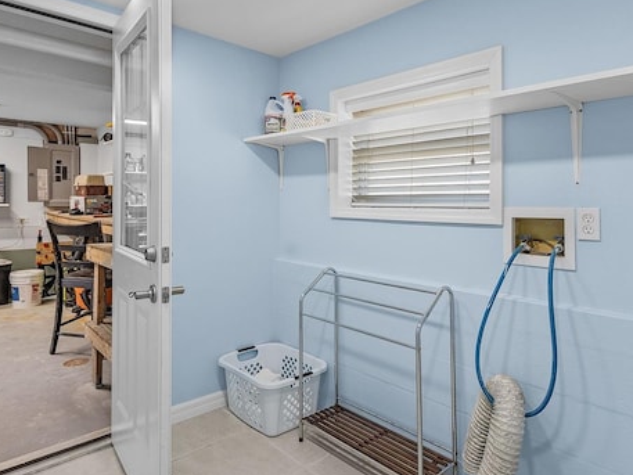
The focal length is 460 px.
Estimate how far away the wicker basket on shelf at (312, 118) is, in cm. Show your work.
Opposite edges: (285, 122), (334, 114)
True size ≈ 26.2 cm
Apparent size = √((334 − 285)² + (122 − 114)²) = 50 px
Depth = focal length × true size ÷ apparent size = 460 × 26.2 ÷ 50 = 241.0 cm
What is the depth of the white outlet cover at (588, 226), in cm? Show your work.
Opposite edges: (588, 207), (588, 241)
True size ≈ 12.0 cm
Apparent size = 241 − 207 = 34 px
Depth = focal length × true size ÷ apparent size = 460 × 12.0 ÷ 34 = 162.4 cm
